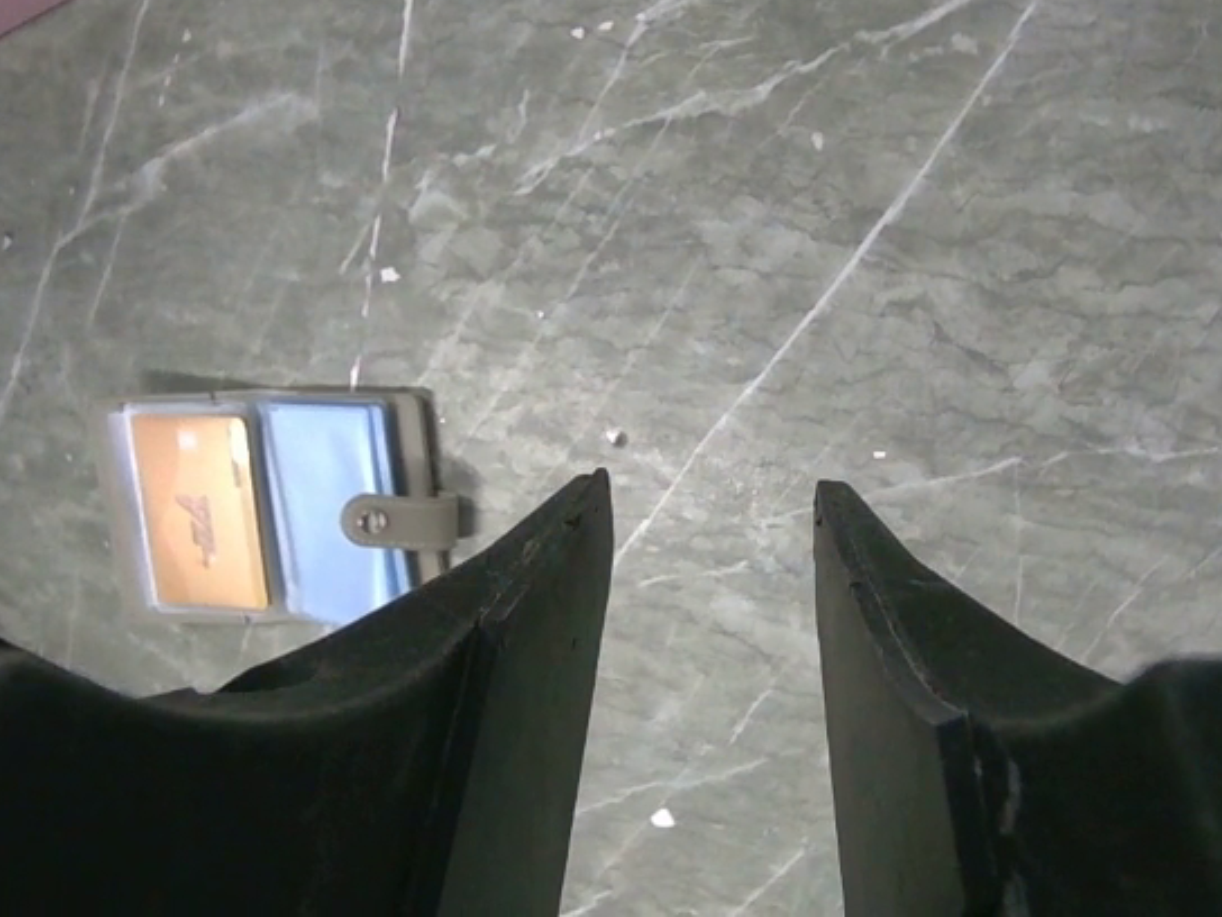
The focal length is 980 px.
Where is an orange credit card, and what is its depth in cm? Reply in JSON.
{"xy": [189, 446], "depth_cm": 41.0}
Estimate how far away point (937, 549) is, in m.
0.34
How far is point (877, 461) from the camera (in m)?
0.34
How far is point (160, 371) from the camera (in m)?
0.43
